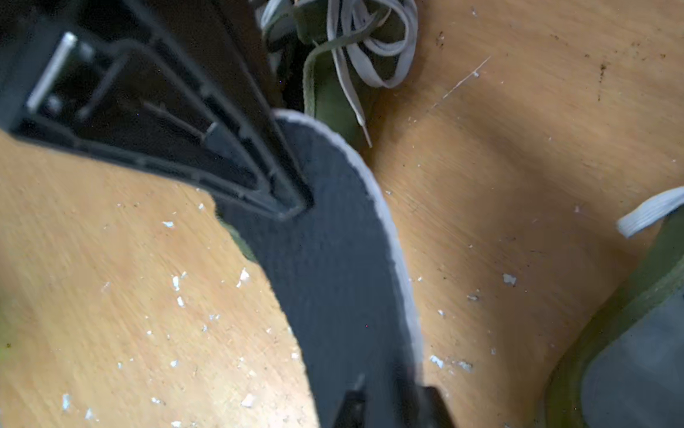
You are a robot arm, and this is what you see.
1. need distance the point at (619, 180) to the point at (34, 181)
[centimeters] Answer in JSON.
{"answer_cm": 51.1}
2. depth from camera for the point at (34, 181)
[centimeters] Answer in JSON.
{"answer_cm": 42.2}
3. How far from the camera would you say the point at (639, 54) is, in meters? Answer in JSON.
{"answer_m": 0.237}
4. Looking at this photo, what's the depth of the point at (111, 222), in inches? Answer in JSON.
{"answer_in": 14.4}
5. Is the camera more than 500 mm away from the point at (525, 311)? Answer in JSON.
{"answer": false}
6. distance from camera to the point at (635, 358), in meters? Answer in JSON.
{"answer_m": 0.185}
